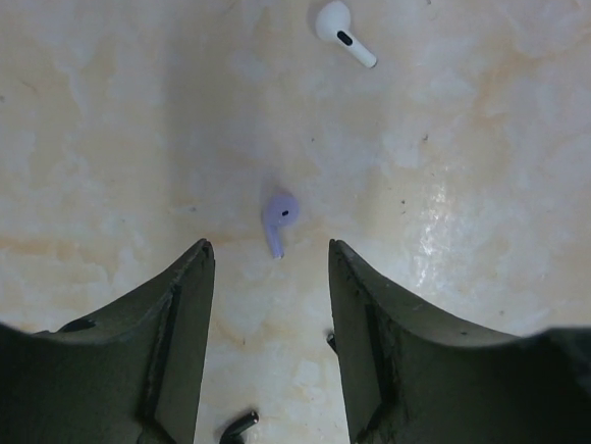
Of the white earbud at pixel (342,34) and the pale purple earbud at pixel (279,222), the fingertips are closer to the pale purple earbud.
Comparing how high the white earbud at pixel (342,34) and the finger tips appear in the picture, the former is higher.
